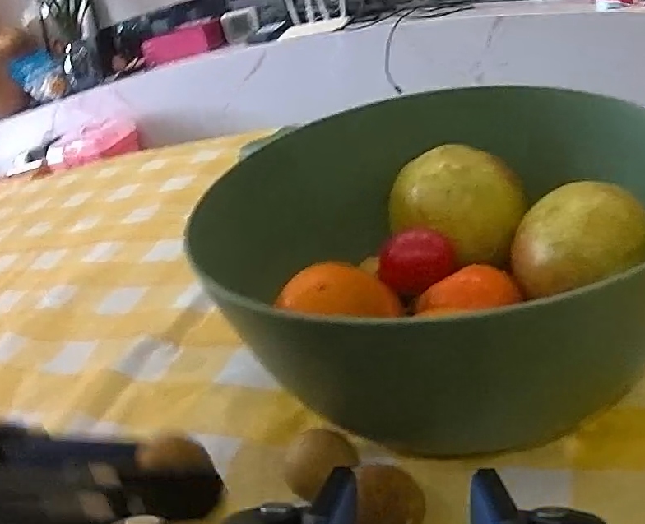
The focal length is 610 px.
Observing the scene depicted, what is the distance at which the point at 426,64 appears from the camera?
5.285 feet

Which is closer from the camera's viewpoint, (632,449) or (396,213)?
(632,449)

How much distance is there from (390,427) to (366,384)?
25mm

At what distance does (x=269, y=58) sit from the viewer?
1741 mm

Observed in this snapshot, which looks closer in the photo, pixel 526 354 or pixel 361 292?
pixel 526 354

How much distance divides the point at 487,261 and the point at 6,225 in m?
0.516

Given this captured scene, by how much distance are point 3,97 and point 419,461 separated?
8.079ft

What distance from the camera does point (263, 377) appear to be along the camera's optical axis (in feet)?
0.869

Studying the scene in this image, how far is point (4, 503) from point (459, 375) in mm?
111

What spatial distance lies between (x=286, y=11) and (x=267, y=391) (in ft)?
6.123

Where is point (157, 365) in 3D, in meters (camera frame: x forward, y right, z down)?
(0.294, -0.082, 0.049)

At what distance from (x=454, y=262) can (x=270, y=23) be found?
6.159 ft

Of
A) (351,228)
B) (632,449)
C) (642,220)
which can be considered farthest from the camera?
(351,228)

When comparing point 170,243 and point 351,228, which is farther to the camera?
point 170,243

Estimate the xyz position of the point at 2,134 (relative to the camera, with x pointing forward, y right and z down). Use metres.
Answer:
(2.225, -1.304, -0.541)

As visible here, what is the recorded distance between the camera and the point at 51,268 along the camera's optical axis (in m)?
0.441

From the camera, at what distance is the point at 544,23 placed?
4.753ft

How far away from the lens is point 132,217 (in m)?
0.478

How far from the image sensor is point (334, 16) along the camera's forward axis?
1.816 metres

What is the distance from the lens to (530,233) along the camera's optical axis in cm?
22.4

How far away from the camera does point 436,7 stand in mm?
1676

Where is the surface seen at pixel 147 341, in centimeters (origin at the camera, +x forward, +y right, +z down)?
(30.9, -9.1, 3.9)

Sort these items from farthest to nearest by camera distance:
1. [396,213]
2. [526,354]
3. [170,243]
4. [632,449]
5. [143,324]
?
1. [170,243]
2. [143,324]
3. [396,213]
4. [632,449]
5. [526,354]
